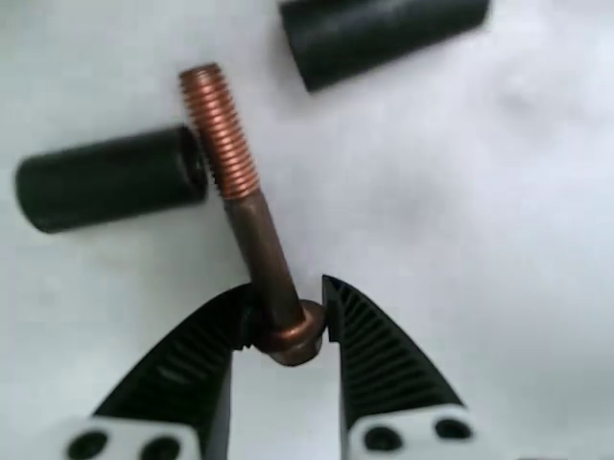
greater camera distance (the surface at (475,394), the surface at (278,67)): The surface at (475,394)
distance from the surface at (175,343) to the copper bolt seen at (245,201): 3.7 centimeters
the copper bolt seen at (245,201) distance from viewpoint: 10.5 centimeters
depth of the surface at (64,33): 9.1 centimeters
